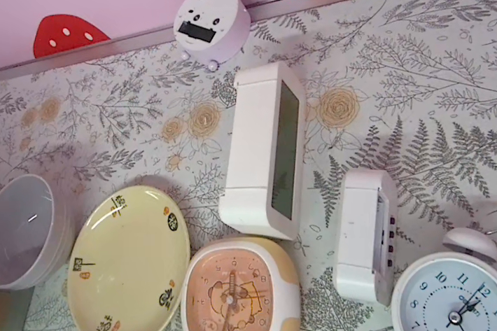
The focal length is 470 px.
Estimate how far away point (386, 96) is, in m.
0.426
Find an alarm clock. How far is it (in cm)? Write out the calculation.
Position in the image: (241, 304)
Edges: (181, 308), (299, 308)
Apparent size = 299 − 181 = 118 px
Physical size ≈ 10.2 cm
Depth = focal length × physical size / apparent size = 470 × 10.2 / 118 = 40.6 cm
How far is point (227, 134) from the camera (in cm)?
49.7
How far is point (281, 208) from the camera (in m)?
0.393
